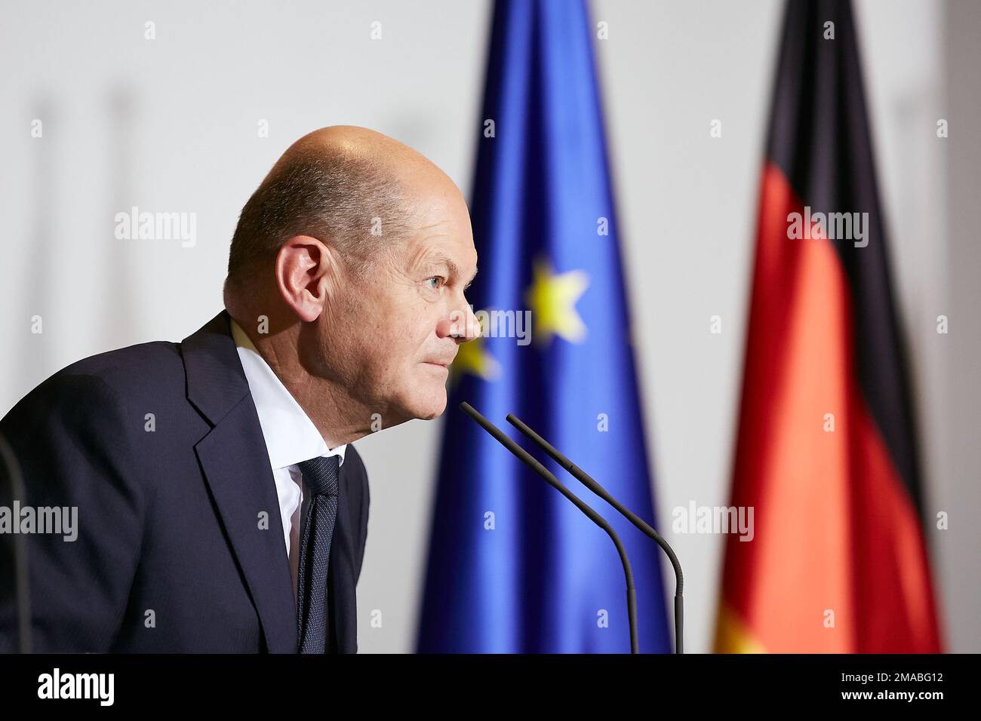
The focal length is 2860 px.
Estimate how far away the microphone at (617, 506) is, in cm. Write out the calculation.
Opposite edges: (510, 413), (683, 652)
True size across the line of sight ~ 22.5 cm
Size in pixels = sqrt((683 - 510)**2 + (652 - 413)**2) = 295 px
Depth = focal length * true size / size in pixels = 2860 * 22.5 / 295 = 218.1 cm
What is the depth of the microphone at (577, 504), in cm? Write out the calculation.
Opposite edges: (463, 402), (639, 652)
True size across the line of sight ~ 23.2 cm
Size in pixels = sqrt((639 - 463)**2 + (652 - 402)**2) = 306 px
Depth = focal length * true size / size in pixels = 2860 * 23.2 / 306 = 216.8 cm
